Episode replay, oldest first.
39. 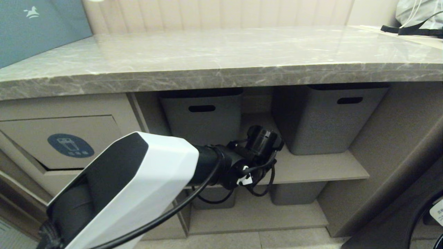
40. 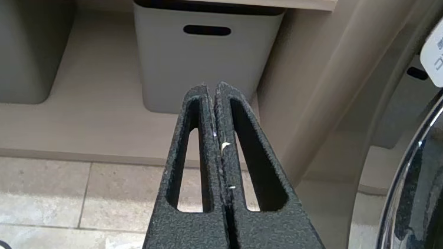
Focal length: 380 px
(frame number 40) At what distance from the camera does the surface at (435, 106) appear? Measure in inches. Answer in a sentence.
Its depth is about 11.2 inches.
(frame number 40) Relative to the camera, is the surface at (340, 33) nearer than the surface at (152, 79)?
Yep.
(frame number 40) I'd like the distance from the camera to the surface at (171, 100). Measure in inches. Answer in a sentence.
It's about 33.3 inches away.
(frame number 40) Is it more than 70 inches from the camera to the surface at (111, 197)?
Nope.
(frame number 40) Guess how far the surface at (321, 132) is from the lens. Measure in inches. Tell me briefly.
26.1 inches from the camera.
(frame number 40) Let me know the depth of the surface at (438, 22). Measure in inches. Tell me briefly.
12.9 inches or so.
